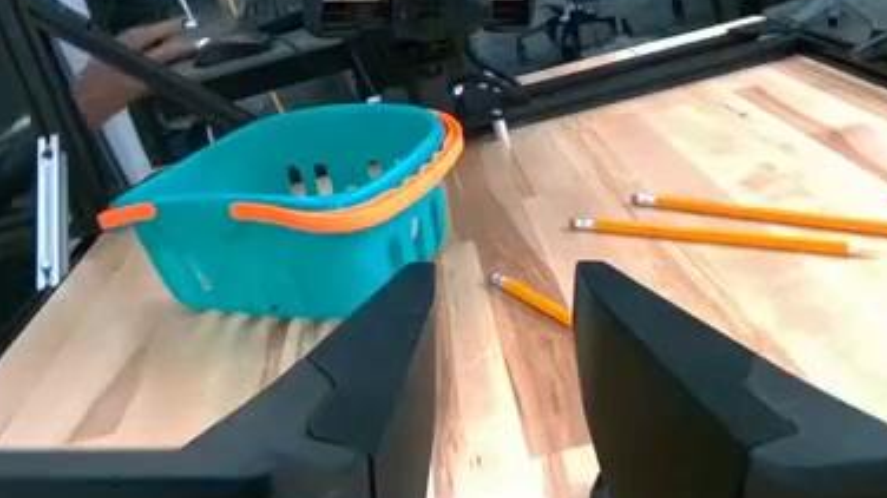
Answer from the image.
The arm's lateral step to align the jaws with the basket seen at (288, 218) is 3.8 inches to the left.
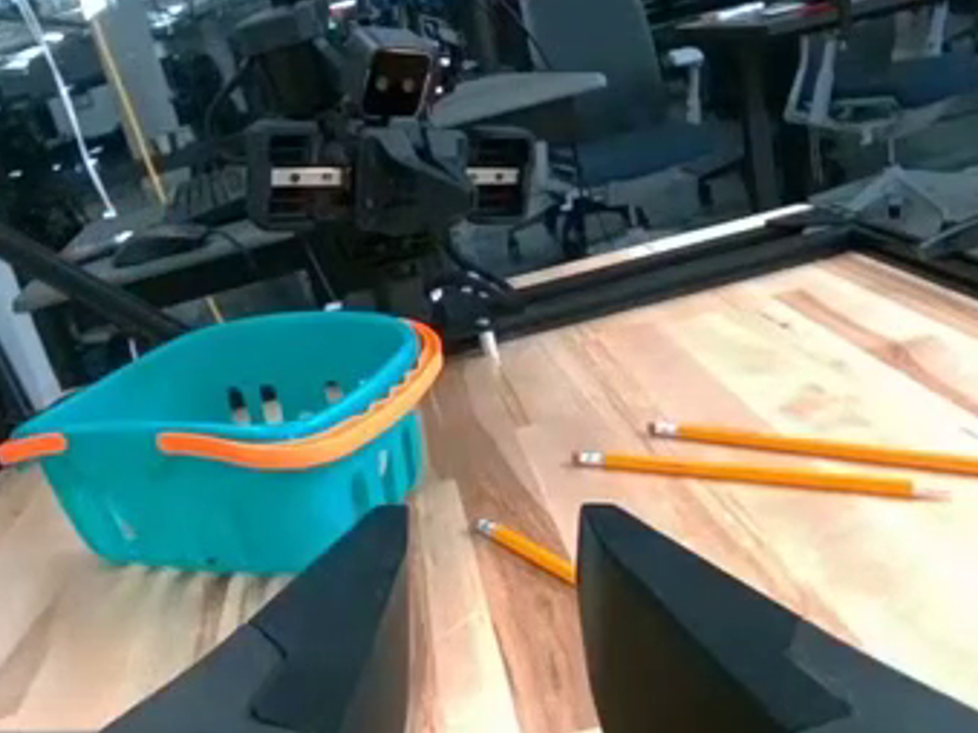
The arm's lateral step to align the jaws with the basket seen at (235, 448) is 3.7 inches to the left.
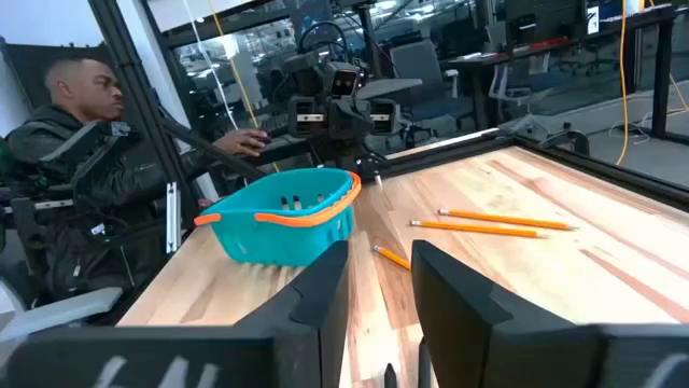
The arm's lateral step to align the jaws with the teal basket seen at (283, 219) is 3.7 inches to the left.
